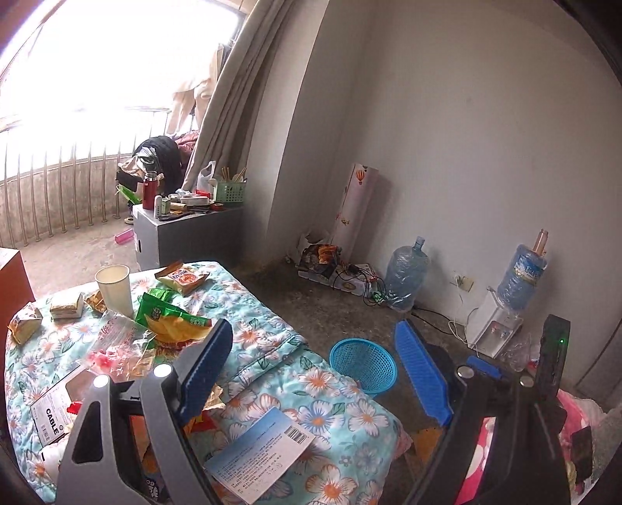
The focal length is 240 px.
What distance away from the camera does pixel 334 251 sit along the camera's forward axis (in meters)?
1.52

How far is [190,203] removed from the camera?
1.11m

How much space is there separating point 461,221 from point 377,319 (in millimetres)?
865

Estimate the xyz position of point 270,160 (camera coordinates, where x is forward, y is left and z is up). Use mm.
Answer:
(1290, 238, 586)

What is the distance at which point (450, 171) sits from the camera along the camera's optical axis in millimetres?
1308

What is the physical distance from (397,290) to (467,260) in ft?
1.83

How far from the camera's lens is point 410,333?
0.332 feet

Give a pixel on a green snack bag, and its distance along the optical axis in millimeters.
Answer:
(171,318), 343 millimeters

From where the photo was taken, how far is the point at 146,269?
106.1 cm

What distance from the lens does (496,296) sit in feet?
4.01

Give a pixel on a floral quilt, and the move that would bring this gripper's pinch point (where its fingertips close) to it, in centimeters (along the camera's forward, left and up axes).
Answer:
(271, 329), offset (30.0, 7.5, -9.3)

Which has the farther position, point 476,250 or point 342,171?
point 342,171

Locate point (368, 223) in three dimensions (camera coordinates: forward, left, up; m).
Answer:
(1.707, -0.417, 0.275)

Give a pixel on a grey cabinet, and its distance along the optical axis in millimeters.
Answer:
[186,233], 1030 millimeters

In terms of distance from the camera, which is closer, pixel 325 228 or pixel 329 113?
pixel 329 113

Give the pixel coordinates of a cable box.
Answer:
(55, 407)

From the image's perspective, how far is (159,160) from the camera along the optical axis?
3.825 ft

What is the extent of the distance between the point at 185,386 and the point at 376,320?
140.2cm

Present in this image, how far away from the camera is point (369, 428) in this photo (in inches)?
11.28

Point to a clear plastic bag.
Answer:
(117,341)

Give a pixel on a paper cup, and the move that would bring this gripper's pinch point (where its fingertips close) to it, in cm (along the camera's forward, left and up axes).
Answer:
[114,289], offset (16.2, 32.6, -1.1)

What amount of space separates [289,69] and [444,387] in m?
1.53

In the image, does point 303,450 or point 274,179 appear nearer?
point 303,450
